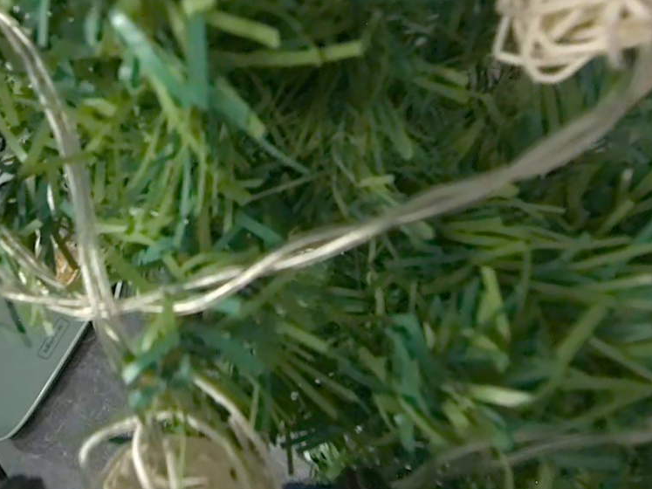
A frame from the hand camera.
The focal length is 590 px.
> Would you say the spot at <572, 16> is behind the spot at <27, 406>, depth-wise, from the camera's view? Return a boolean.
false
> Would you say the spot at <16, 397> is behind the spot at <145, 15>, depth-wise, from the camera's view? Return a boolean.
true
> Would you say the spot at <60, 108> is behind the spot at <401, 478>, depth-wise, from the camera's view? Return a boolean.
false
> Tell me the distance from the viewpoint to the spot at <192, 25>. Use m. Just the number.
0.060
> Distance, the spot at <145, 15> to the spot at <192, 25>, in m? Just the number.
0.005
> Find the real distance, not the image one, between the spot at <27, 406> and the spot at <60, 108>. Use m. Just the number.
0.537
